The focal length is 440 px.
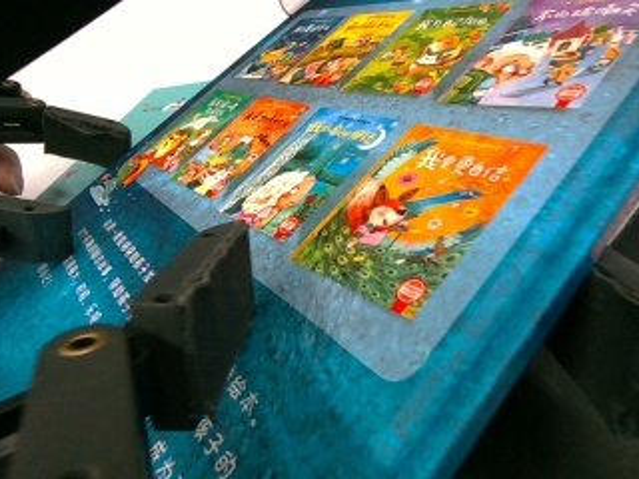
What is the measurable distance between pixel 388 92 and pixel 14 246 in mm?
150

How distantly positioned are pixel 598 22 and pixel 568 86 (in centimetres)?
2.9

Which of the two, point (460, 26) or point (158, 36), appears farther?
point (158, 36)

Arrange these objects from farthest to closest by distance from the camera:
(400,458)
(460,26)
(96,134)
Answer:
(96,134)
(460,26)
(400,458)

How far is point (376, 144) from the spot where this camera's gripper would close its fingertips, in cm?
3.7

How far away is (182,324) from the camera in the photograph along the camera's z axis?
0.069 metres

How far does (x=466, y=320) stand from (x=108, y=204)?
175mm

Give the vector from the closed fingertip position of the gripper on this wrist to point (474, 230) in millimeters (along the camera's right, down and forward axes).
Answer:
(11, -8, -28)

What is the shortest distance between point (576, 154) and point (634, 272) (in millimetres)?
26

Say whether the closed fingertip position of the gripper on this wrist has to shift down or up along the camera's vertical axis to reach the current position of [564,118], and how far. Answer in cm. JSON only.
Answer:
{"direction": "up", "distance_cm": 3.3}

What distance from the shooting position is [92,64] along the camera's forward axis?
400mm

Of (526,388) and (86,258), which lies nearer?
(526,388)

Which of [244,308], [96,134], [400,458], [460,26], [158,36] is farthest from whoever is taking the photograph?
[158,36]

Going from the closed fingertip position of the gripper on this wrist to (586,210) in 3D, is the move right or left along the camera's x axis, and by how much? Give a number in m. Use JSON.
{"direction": "right", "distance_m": 0.029}

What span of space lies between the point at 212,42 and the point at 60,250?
0.788ft

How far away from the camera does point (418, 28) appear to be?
17.0cm

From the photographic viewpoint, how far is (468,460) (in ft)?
0.332

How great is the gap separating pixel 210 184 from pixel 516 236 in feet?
0.400

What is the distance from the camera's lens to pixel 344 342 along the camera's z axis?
8.2 centimetres

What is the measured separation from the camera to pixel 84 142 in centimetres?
20.9

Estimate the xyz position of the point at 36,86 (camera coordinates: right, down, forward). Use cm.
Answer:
(-24.9, -13.6, 40.6)

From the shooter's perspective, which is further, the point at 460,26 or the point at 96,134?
the point at 96,134

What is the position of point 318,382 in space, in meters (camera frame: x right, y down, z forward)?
(0.000, 0.026, 0.079)

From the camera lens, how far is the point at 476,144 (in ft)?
0.320

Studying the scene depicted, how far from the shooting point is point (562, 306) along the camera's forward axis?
0.069 meters

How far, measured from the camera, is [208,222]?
14.8cm

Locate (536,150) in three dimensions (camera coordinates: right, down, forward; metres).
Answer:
(0.046, -0.019, 0.088)
